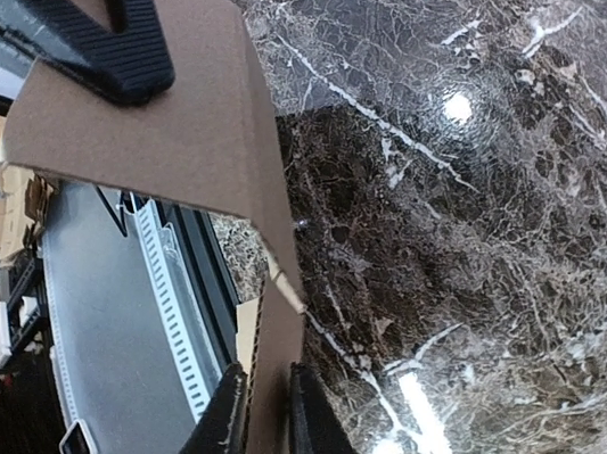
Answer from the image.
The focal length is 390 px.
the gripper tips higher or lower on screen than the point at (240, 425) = higher
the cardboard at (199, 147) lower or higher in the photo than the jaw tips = higher
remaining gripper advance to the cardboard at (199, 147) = 9 mm
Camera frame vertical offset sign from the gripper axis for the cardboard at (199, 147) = up
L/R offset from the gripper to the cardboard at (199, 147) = 14 mm left
